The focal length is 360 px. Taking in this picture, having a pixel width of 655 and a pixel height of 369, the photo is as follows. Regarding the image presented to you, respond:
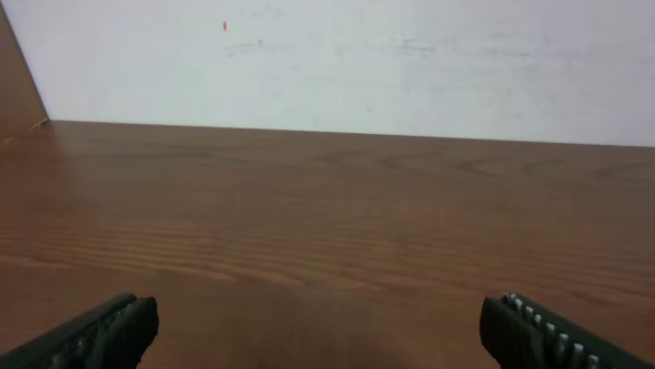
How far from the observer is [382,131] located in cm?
62.5

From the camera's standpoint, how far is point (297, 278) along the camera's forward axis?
33.4cm

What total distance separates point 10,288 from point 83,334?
0.35 m

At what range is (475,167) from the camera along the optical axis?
528 mm

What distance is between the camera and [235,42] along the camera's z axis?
1.852 ft

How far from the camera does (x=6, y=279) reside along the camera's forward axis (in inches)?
12.74

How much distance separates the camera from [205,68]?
58.9 cm

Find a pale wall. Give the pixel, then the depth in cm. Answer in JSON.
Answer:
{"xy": [351, 45], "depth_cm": 55.6}

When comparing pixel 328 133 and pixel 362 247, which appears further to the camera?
pixel 328 133

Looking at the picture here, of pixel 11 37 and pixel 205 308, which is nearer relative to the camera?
pixel 205 308

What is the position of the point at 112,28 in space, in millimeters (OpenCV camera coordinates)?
(-346, -252, 565)

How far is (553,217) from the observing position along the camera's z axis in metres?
0.42

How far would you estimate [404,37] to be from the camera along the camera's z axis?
1.788 feet

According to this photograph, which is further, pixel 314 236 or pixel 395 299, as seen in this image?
pixel 314 236

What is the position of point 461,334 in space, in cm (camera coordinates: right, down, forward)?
(10.8, 12.1, 28.6)

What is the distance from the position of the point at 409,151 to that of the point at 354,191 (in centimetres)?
15.6

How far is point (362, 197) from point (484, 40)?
313mm

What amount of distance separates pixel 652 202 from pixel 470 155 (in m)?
0.23
